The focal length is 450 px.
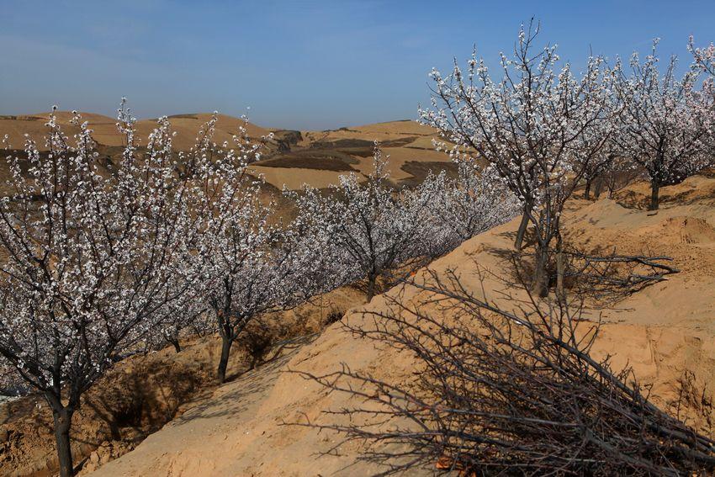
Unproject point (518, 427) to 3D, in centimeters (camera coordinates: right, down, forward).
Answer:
(134, 157, 378)

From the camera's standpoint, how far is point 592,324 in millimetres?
7184

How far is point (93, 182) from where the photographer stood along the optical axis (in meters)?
9.66

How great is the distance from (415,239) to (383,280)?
2448 mm

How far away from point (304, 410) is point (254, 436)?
2.69ft

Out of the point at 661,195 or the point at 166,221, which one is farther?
the point at 661,195

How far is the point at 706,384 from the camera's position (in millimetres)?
5227

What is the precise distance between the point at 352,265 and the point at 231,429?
1486cm

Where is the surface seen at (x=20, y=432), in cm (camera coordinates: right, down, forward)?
(-811, 468, 1094)

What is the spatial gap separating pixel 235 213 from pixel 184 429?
18.1ft

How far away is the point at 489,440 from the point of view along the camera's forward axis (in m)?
3.54

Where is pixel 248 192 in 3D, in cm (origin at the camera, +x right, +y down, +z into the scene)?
(-342, -145, 1428)

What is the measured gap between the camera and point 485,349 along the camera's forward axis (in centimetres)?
410

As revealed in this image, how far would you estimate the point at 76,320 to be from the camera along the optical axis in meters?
8.08

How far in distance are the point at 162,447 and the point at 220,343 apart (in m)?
7.73

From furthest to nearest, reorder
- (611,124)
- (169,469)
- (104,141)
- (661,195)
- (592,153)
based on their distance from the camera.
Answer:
(104,141) > (661,195) > (611,124) > (592,153) > (169,469)

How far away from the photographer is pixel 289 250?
17.9 metres

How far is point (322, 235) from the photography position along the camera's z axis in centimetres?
1898

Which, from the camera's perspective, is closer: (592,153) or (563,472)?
(563,472)

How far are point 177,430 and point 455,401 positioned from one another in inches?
318

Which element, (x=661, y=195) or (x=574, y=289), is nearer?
(x=574, y=289)

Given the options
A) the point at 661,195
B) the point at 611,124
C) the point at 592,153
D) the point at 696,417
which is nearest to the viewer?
the point at 696,417

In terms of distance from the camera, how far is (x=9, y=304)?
42.1 ft
